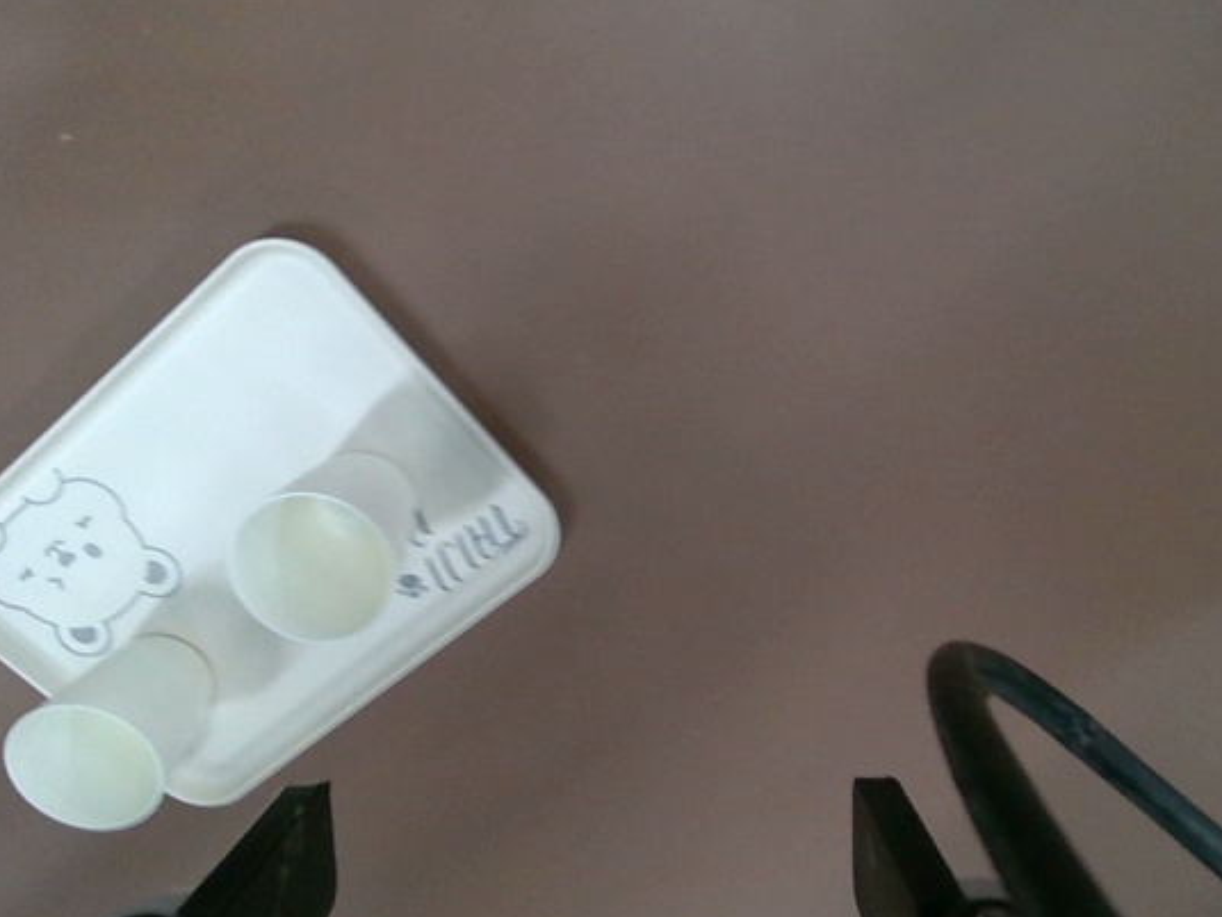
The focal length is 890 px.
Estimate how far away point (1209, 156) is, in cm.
41.2
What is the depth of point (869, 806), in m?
0.136
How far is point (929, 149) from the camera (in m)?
0.411
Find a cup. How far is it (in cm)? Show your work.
Pixel: (90, 758)
Opposite edges: (79, 679), (162, 796)
Size in pixels = √((162 - 79)² + (796 - 679)²) = 143 px
True size ≈ 7.3 cm
Depth = focal length · true size / size in pixels = 890 · 7.3 / 143 = 45.4 cm
